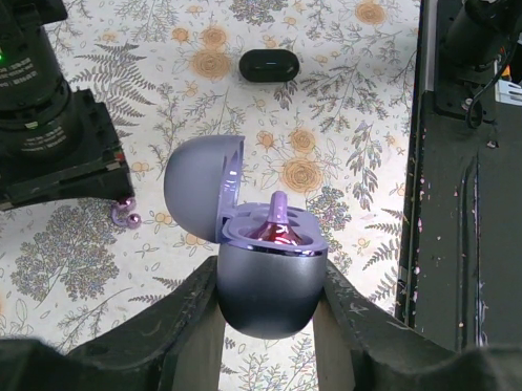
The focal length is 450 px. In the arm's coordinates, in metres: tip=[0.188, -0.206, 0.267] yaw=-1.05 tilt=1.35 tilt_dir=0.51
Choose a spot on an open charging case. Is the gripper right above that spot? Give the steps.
Open charging case: pixel (271, 281)
Going straight down, the gripper lands at: (268, 267)
Gap right in the image ≈ -0.002 m
Gap up in the image ≈ -0.018 m
Image right, in the arm's axes = (cos(yaw), sin(yaw)) = (cos(-1.05), sin(-1.05)) = (0.498, -0.867)
Image up, in the arm's axes = (-sin(yaw), cos(yaw)) = (0.867, 0.498)
Move = gap right × image right + gap up × image up = -0.002 × (0.498, -0.867) + (-0.018) × (0.867, 0.498) = (-0.017, -0.007) m
New position = tip + move = (0.188, -0.206) + (-0.017, -0.007) = (0.171, -0.213) m
Length of the move = √((-0.017)² + (-0.007)²) = 0.018 m
Lined up (within 0.02 m)? 0.018 < 0.02, so yes
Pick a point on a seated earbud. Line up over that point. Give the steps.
Seated earbud: pixel (278, 231)
Going straight down, the gripper lands at: (268, 267)
Gap right in the image ≈ 0.000 m
Gap up in the image ≈ -0.007 m (measured parallel to the ground, though from here the point appears above the landing spot)
Image right, in the arm's axes = (cos(yaw), sin(yaw)) = (cos(-1.05), sin(-1.05)) = (0.498, -0.867)
Image up, in the arm's axes = (-sin(yaw), cos(yaw)) = (0.867, 0.498)
Move = gap right × image right + gap up × image up = 0.000 × (0.498, -0.867) + (-0.007) × (0.867, 0.498) = (-0.006, -0.003) m
New position = tip + move = (0.188, -0.206) + (-0.006, -0.003) = (0.182, -0.209) m
Length of the move = √((-0.006)² + (-0.003)²) = 0.007 m
Already lined up (within 0.02 m)? 0.007 < 0.02, so yes
